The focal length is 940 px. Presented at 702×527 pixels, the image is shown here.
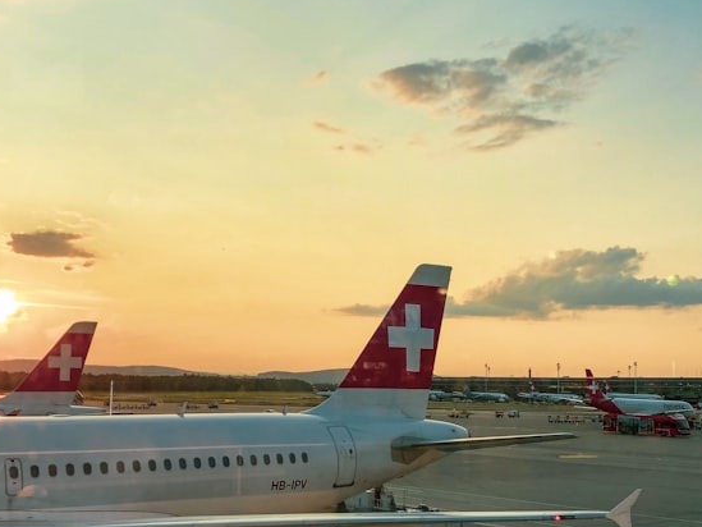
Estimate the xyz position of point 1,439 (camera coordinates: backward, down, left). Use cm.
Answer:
(-2423, 463, 915)

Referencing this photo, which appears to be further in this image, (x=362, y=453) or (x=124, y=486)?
(x=362, y=453)

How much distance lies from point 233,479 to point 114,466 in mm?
3998

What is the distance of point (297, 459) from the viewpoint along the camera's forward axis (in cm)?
2974

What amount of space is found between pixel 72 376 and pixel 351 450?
26859 millimetres

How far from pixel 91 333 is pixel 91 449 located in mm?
29414

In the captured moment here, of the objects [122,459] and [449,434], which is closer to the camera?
[122,459]

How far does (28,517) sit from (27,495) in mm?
595

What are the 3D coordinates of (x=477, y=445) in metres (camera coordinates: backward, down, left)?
(-28.98, 5.69, -3.93)

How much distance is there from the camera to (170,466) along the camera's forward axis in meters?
26.7

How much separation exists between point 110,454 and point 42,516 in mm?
2538

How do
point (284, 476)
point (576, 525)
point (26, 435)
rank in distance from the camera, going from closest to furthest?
point (26, 435) < point (284, 476) < point (576, 525)

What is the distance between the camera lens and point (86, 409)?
5670cm

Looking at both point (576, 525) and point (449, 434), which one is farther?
point (576, 525)

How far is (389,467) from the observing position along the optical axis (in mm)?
32070

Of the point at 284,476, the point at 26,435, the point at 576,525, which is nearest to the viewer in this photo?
the point at 26,435

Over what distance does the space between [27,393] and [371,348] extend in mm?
26555

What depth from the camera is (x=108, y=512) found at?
25043 mm

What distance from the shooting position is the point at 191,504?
27047 millimetres

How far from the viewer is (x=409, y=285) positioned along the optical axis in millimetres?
34470

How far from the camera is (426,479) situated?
60.1m

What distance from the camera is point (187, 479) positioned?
27.0m

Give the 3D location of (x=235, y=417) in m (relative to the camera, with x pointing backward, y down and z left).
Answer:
(-30.29, 5.05, 3.76)
